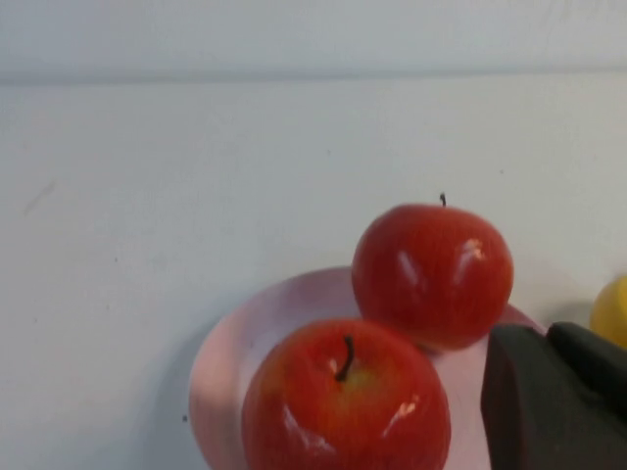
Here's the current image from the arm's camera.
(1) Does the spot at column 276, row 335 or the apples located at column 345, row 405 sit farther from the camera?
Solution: spot at column 276, row 335
